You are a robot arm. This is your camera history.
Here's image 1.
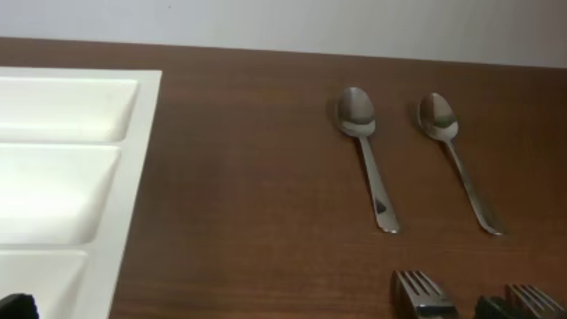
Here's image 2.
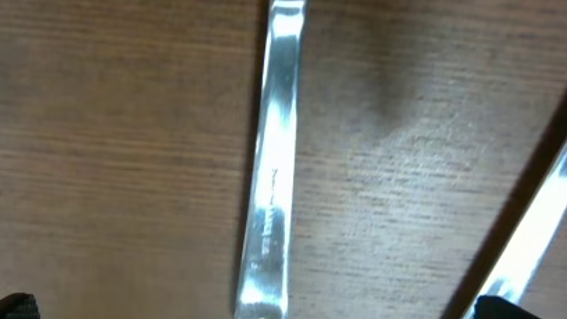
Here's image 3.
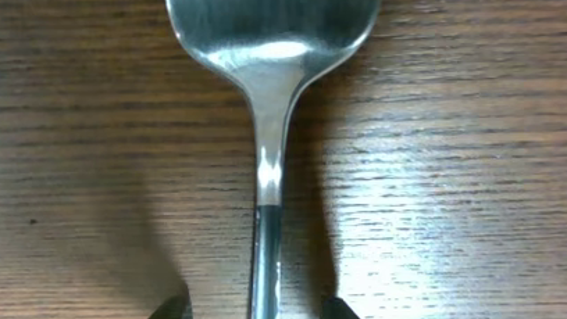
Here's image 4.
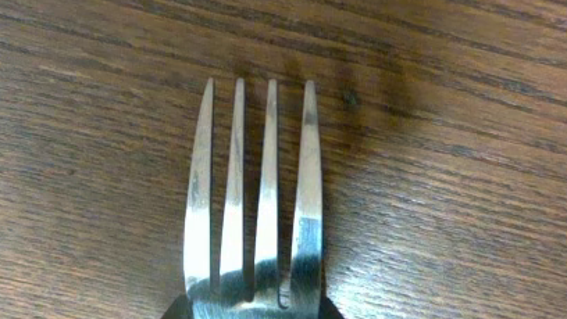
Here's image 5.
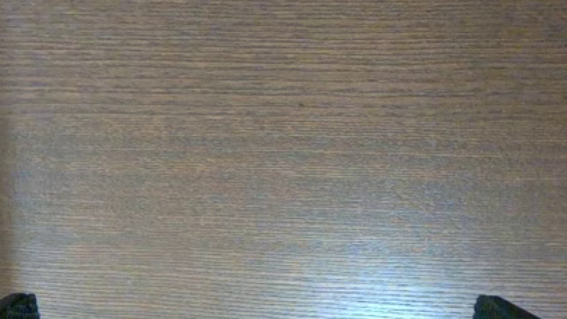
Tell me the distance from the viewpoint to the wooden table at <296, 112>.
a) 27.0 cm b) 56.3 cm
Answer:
a)
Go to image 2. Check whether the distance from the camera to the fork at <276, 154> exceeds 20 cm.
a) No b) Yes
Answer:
a)
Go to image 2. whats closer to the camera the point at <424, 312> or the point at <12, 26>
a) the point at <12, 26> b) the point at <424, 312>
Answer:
a)
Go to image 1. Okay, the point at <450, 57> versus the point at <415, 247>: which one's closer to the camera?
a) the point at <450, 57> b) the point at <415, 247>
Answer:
b)
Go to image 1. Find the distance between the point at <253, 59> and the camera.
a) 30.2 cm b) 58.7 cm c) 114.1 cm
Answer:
b)
